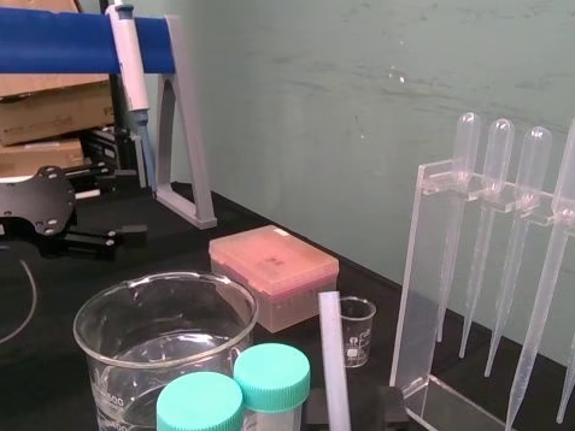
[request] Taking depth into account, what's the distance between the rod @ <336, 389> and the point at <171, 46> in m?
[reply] 0.589 meters
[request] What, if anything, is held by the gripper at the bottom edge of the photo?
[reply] Apparently a thin, pale stick.
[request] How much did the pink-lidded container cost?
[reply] Can't tell from the photo.
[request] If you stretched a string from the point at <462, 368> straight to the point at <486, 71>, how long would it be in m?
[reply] 0.458 meters
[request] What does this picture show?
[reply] A dark lab bench against a grey-green wall holds glass beakers, teal-capped tubes, a rack of plastic droppers and a pipette on a stand.
